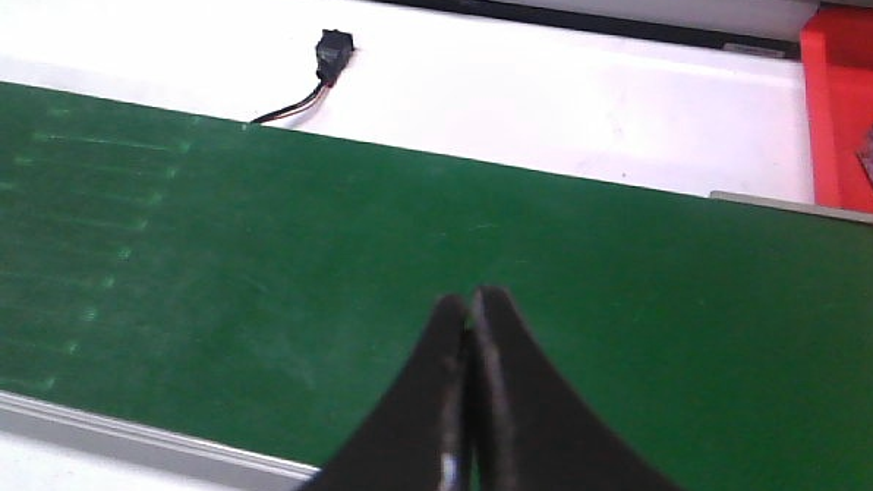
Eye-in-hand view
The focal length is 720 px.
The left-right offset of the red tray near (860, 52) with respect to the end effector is twenty-four centimetres right.
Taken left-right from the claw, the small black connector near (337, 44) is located nine centimetres left.
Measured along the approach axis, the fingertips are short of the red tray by thirty-five centimetres.
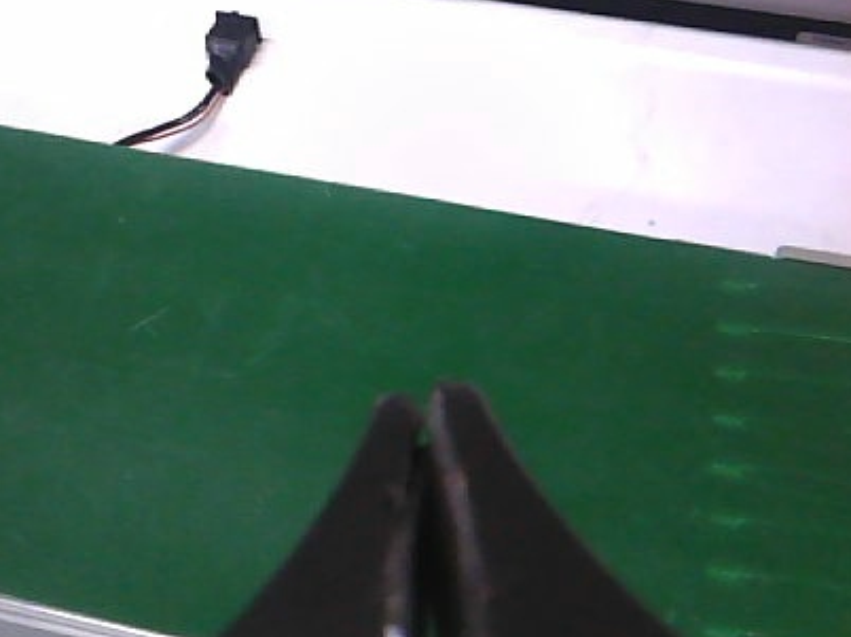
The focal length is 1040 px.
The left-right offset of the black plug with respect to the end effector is nine centimetres left.
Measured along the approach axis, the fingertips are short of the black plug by thirty-seven centimetres.
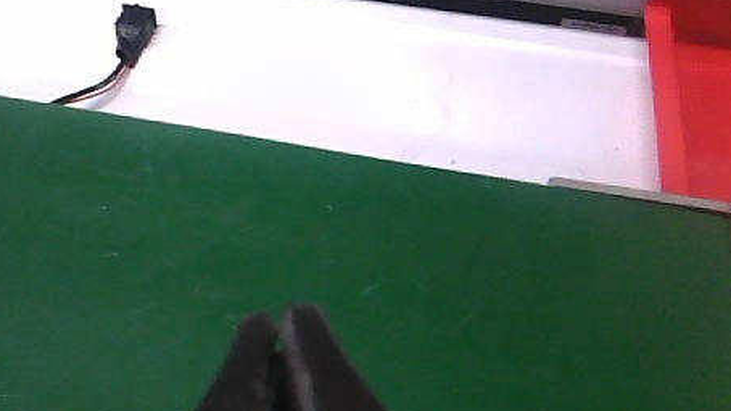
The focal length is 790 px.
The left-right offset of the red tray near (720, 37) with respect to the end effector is twenty-six centimetres right.
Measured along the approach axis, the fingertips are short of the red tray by thirty-seven centimetres.
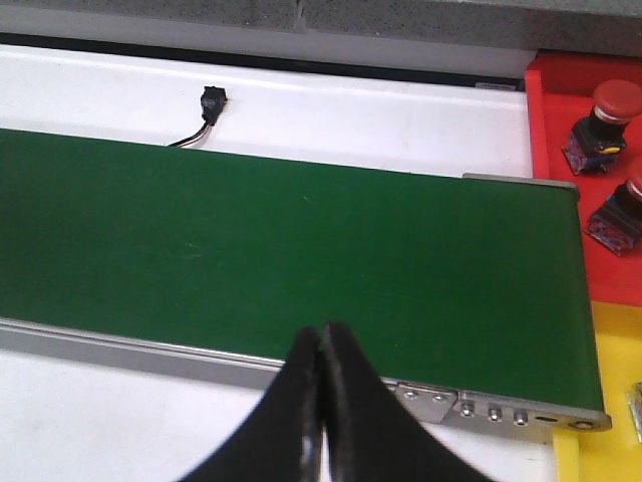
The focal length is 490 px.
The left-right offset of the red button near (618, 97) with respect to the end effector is twenty-two centimetres right.
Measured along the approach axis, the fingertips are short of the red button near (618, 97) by twenty-eight centimetres.
